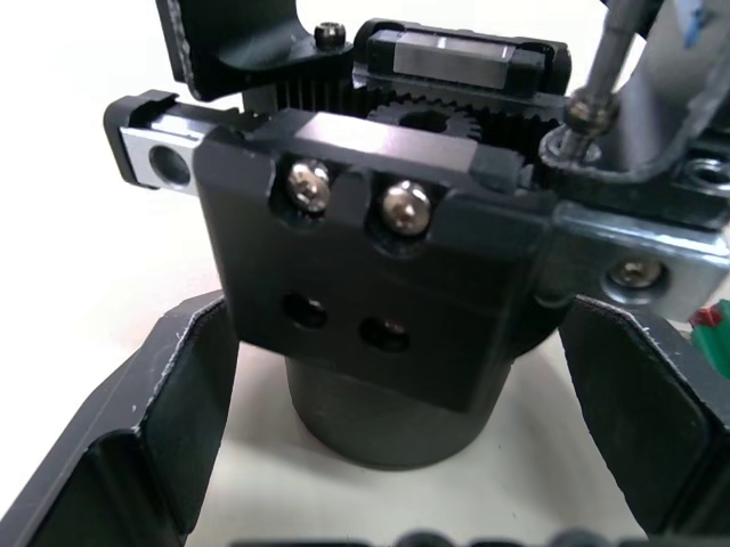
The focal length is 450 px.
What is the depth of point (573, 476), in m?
0.086
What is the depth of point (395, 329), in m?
0.055
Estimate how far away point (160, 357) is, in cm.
6.6
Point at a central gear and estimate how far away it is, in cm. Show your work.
Position in the image: (427, 116)
Opposite edges: (377, 107), (479, 125)
Apparent size = sqrt((479 - 377)^2 + (125 - 107)^2) = 104 px
Real size: about 1.5 cm
Depth = focal length * real size / apparent size = 450 * 1.5 / 104 = 6.5 cm
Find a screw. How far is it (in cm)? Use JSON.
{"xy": [308, 182], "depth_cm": 4.9}
